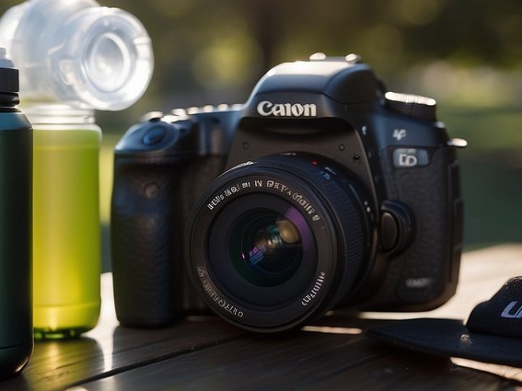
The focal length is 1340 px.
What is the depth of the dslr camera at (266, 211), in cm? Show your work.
Edge pixels: (112, 198), (463, 200)
Real span ≈ 19.0 cm
Span in the image = √((463 - 112)² + (200 - 198)²) = 351 px
Depth = focal length · real span / span in the image = 1340 · 19.0 / 351 = 72.5 cm
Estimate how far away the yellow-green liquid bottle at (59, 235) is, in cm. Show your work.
Edge pixels: (63, 104), (69, 337)
Real span ≈ 11.9 cm
Span in the image = √((69 - 63)² + (337 - 104)²) = 233 px
Depth = focal length · real span / span in the image = 1340 · 11.9 / 233 = 68.4 cm
